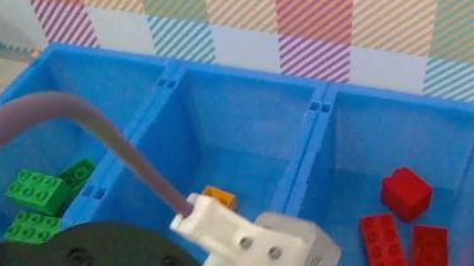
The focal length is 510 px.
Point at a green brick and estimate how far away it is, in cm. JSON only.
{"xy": [40, 193], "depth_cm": 48.4}
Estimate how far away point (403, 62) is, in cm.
57.2
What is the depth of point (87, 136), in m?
0.591
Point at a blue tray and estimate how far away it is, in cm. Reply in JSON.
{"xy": [303, 148], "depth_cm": 42.5}
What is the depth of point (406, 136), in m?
0.488
